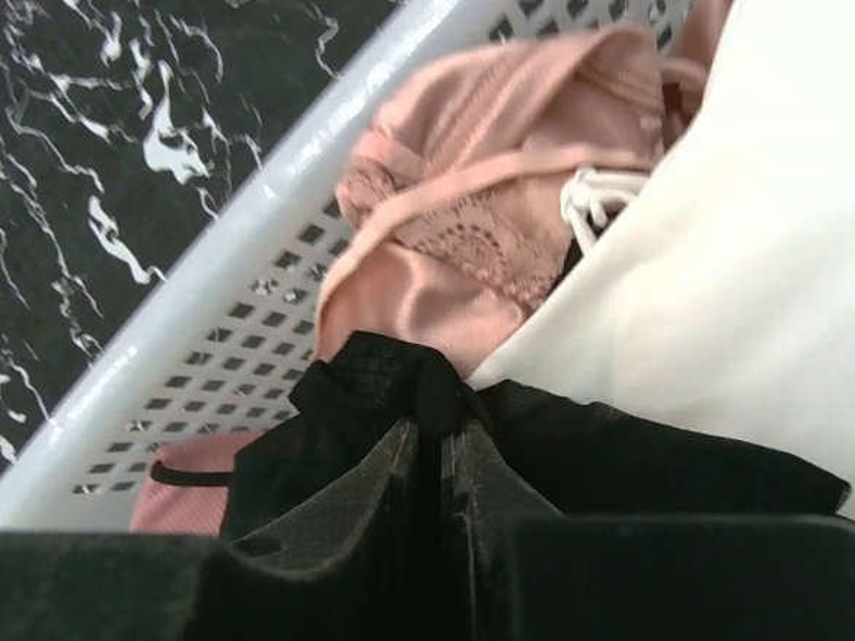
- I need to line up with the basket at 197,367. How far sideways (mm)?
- left 70 millimetres
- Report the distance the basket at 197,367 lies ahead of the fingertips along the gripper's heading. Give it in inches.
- 1.4 inches
